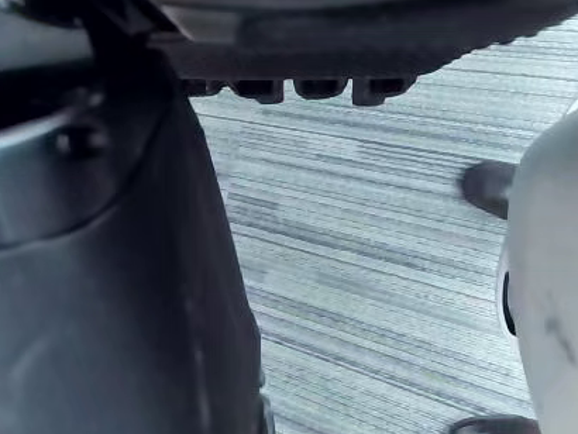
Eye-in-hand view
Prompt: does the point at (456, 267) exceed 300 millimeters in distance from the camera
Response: yes

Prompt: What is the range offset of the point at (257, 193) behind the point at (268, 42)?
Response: by 616 millimeters

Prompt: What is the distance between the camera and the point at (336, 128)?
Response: The camera is 637 millimeters from the point at (336, 128).

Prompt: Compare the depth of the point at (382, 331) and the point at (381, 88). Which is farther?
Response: the point at (382, 331)

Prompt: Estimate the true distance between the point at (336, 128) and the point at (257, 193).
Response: Somewhere around 161 millimeters.

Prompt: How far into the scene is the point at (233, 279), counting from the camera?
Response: 78 millimeters from the camera.

